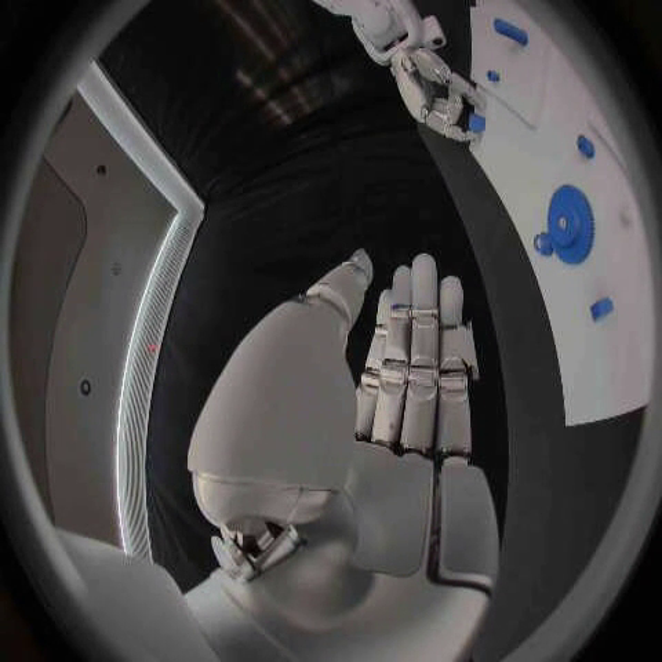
Query: Can you see whether point <177, 219> or point <373, 151> is farther from the camera?
Result: Point <177, 219>.
Query: Along the viewing direction, how far away is point <254, 315>? No need to be exact. Spell it out.
Result: Eighty-three centimetres.
Query: How far from point <254, 315> is point <177, 219>? No need to be exact. Spell it out.
Result: One hundred thirty-two centimetres.
Query: Tell me the distance from the viewpoint to point <179, 352>. No need to be exact. Spell it out.
Result: Ninety-six centimetres.
Query: Tell me how far into the scene point <374, 197> sits, measured from the camera. No need to be exact. Spell it out.
Result: Eighty-one centimetres.
Query: Say how far point <373, 151> is from point <428, 218>. No need to be exact. Spell it out.
Result: Fifty-nine centimetres.
